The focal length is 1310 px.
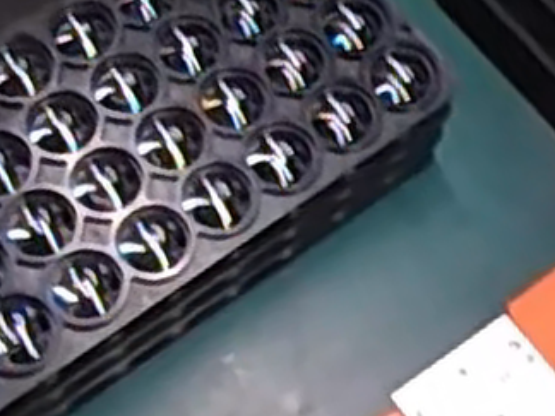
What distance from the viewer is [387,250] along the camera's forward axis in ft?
1.449

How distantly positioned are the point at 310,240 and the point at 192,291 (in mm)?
62

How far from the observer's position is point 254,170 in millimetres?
392

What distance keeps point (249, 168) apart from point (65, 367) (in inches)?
3.14

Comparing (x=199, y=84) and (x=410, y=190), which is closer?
(x=199, y=84)

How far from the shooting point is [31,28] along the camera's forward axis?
0.402 meters

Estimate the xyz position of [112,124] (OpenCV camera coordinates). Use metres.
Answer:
(-0.050, -0.025, 0.394)

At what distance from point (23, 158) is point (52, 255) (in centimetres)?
3.1

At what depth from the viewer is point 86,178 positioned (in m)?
0.387

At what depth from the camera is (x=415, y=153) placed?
44.0 centimetres

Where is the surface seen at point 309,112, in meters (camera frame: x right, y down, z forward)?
(0.010, -0.029, 0.401)

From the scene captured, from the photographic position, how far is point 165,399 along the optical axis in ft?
1.387

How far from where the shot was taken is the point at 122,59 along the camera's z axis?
0.401 meters

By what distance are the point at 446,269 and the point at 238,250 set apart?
86 millimetres

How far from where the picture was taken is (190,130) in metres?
0.397

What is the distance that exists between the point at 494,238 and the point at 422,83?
0.238 feet

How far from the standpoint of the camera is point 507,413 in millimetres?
386

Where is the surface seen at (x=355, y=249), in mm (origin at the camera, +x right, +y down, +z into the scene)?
(26, 14, 441)

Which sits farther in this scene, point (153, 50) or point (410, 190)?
point (410, 190)
